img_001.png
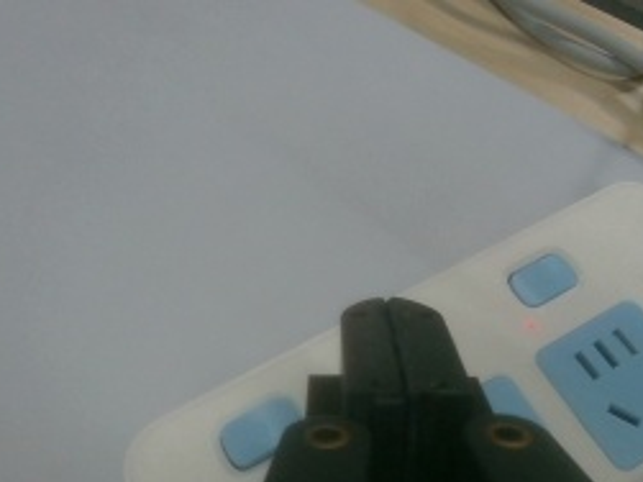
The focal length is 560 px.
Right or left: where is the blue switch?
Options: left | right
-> right
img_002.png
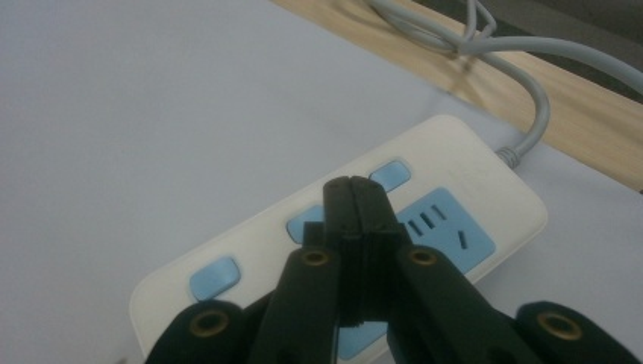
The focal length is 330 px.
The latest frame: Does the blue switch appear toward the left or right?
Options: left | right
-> left
